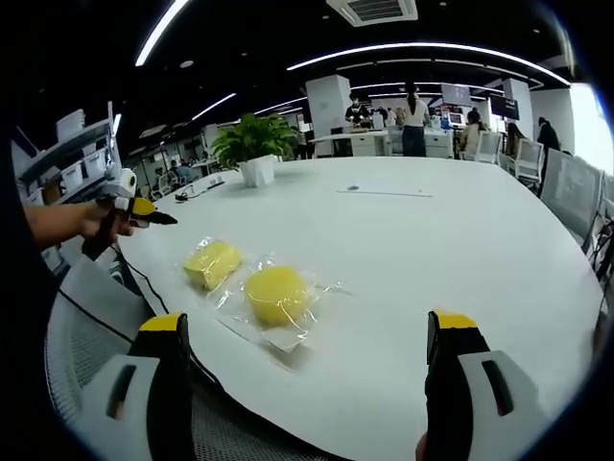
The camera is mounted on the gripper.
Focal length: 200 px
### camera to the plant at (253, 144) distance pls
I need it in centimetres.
76.4

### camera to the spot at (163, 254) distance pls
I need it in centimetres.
45.6

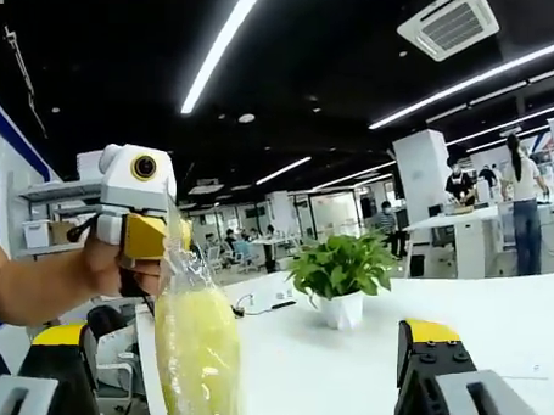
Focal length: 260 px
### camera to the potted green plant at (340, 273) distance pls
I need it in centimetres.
72.1

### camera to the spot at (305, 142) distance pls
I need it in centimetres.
462.8

